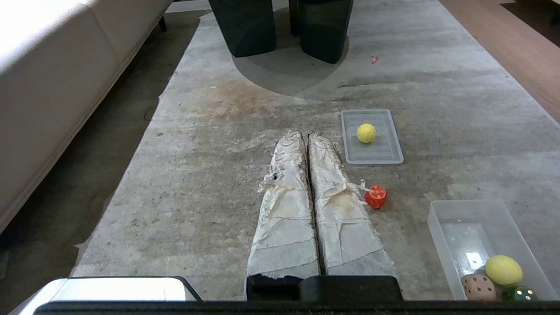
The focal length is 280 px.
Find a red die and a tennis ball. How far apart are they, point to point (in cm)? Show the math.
Red die: pixel (376, 197), depth ~ 78.0 cm
Tennis ball: pixel (365, 133), depth ~ 94.1 cm
Difference in the image plane ~ 19.2 cm
Depth difference = 94.1 - 78.0 = 16.1 cm
Straight-line distance = sqrt(difference in the image plane**2 + depth difference**2) = sqrt(19.2**2 + 16.1**2) = 25.1 cm
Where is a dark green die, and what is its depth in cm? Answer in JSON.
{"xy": [519, 294], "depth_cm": 58.8}
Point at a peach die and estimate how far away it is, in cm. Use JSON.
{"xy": [478, 288], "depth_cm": 60.7}
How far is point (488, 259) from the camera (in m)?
0.660
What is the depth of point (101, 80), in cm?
106.6
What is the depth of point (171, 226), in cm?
83.6
